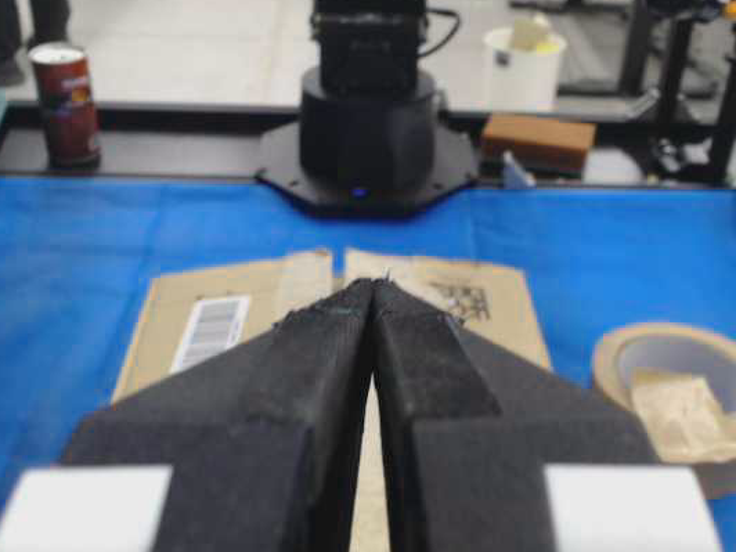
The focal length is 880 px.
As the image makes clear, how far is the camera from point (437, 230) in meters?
0.731

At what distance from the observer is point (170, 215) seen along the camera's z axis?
784 mm

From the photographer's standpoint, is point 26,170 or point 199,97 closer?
point 26,170

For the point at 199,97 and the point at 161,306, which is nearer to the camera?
the point at 161,306

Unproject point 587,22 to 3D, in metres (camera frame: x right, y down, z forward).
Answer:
(0.870, -1.005, 3.482)

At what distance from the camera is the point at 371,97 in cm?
73.3

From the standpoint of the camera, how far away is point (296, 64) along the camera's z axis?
3.198m

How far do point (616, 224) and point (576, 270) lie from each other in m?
0.089

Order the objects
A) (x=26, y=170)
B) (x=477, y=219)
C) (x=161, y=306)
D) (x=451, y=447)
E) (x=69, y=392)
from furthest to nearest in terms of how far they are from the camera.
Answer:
1. (x=26, y=170)
2. (x=477, y=219)
3. (x=69, y=392)
4. (x=161, y=306)
5. (x=451, y=447)

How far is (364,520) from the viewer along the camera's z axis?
33.7 centimetres

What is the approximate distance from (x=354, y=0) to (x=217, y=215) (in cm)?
21.9

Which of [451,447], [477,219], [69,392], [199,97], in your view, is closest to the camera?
[451,447]

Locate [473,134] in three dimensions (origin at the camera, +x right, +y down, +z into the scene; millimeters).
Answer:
(110, -147, 916)

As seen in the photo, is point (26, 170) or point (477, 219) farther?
point (26, 170)

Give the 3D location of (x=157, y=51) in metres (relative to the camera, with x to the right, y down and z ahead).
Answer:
(-0.784, -0.834, 3.261)

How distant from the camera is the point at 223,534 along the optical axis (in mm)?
62

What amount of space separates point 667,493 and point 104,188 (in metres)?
0.815

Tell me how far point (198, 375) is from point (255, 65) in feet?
10.489

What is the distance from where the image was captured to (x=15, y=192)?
2.704 feet

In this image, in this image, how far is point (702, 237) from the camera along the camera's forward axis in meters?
0.738

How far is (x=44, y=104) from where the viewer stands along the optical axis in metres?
0.883

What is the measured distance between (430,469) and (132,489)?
0.023 m

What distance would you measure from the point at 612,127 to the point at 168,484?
0.920 meters
